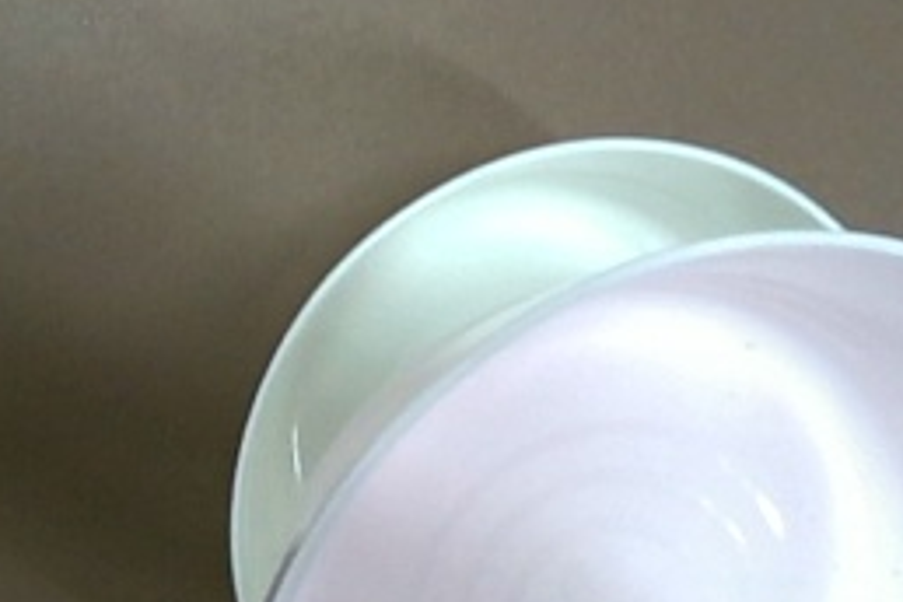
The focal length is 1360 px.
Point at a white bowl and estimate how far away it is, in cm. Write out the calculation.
Position in the image: (547, 218)
Edges: (235, 482), (717, 151)
Size in the image = √((717 − 235)² + (482 − 151)²) = 585 px
True size ≈ 10.9 cm
Distance from the camera = focal length × true size / size in the image = 1360 × 10.9 / 585 = 25.3 cm
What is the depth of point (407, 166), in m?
0.251
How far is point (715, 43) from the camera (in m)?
0.259
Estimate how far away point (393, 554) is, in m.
0.179
